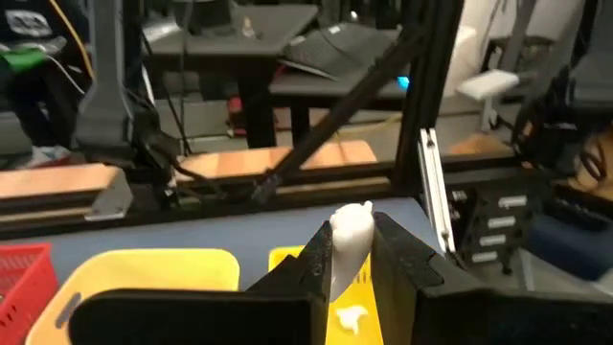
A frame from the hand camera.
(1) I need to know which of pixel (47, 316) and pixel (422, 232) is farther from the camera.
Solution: pixel (422, 232)
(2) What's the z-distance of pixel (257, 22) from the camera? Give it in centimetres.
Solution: 80.1 centimetres
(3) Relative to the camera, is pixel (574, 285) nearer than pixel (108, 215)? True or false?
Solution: false
